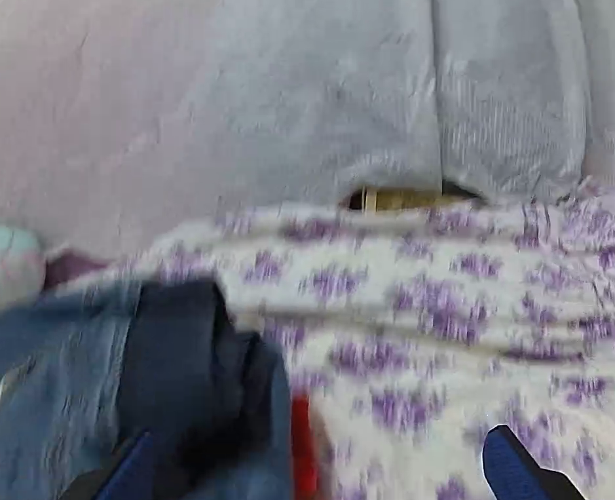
Q: Tell me: the spot at pixel 479,390 or the spot at pixel 41,459, which is nearer the camera?
A: The spot at pixel 41,459
Q: Tell me the distance from the viewpoint to the spot at pixel 465,375.
A: About 285 mm
Q: Compute the depth of the spot at pixel 535,393 in camera coordinates.
A: About 253 mm
Q: How far is the spot at pixel 8,491 from where the picture was taken?
A: About 101 mm
Q: the depth at the spot at pixel 399,31?
A: About 440 mm
Q: What distance separates the spot at pixel 492,371 from the camera?
A: About 285 mm
Q: how far away is the spot at pixel 465,375 from the spot at pixel 535,393
A: About 59 mm
